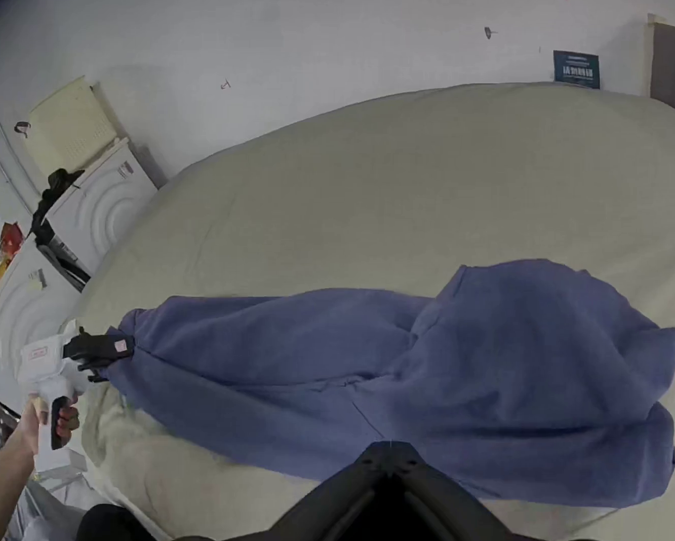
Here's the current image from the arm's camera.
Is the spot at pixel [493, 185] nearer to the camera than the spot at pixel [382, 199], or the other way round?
spot at pixel [493, 185]
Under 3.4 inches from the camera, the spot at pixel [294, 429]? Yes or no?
No
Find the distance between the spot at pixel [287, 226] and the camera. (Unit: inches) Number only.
16
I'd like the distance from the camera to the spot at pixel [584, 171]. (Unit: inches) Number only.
11
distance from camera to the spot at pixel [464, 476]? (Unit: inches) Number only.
5
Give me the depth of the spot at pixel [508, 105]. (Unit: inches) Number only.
20
